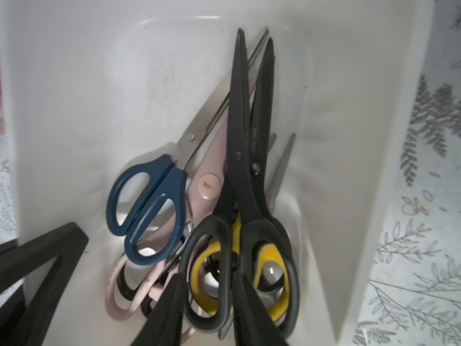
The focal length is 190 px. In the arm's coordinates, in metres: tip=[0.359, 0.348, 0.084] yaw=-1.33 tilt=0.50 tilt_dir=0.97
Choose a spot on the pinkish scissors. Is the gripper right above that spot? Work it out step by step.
Pinkish scissors: at (208, 186)
Spot straight below the gripper: (213, 276)
Gap right in the picture ≈ -0.014 m
Gap up in the picture ≈ 0.039 m
Picture right, in the arm's axes = (cos(yaw), sin(yaw)) = (cos(-1.33), sin(-1.33)) = (0.238, -0.971)
Picture up, in the arm's axes = (-sin(yaw), cos(yaw)) = (0.971, 0.238)
Move = gap right · picture right + gap up · picture up = -0.014 · (0.238, -0.971) + 0.039 · (0.971, 0.238) = (0.035, 0.023) m
Target = tip + move = (0.359, 0.348) + (0.035, 0.023) = (0.394, 0.371) m
Distance to move = √(0.035² + 0.023²) = 0.042 m
Lined up (within 0.02 m)? 0.042 ≥ 0.02, so no
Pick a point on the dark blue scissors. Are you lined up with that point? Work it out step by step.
Dark blue scissors: at (167, 186)
Spot straight below the gripper: (213, 276)
Gap right in the picture ≈ -0.042 m
Gap up in the picture ≈ 0.038 m
Picture right, in the arm's axes = (cos(yaw), sin(yaw)) = (cos(-1.33), sin(-1.33)) = (0.238, -0.971)
Picture up, in the arm's axes = (-sin(yaw), cos(yaw)) = (0.971, 0.238)
Move = gap right · picture right + gap up · picture up = -0.042 · (0.238, -0.971) + 0.038 · (0.971, 0.238) = (0.027, 0.050) m
Target = tip + move = (0.359, 0.348) + (0.027, 0.050) = (0.386, 0.398) m
Distance to move = √(0.027² + 0.050²) = 0.057 m
Lined up (within 0.02 m)? 0.057 ≥ 0.02, so no
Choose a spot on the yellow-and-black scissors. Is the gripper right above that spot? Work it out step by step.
Yellow-and-black scissors: at (269, 251)
Spot straight below the gripper: (213, 276)
Gap right in the picture ≈ 0.026 m
Gap up in the picture ≈ 0.009 m
Picture right, in the arm's axes = (cos(yaw), sin(yaw)) = (cos(-1.33), sin(-1.33)) = (0.238, -0.971)
Picture up, in the arm's axes = (-sin(yaw), cos(yaw)) = (0.971, 0.238)
Move = gap right · picture right + gap up · picture up = 0.026 · (0.238, -0.971) + 0.009 · (0.971, 0.238) = (0.015, -0.023) m
Target = tip + move = (0.359, 0.348) + (0.015, -0.023) = (0.374, 0.325) m
Distance to move = √(0.015² + (-0.023)²) = 0.027 m
Lined up (within 0.02 m)? 0.027 ≥ 0.02, so no
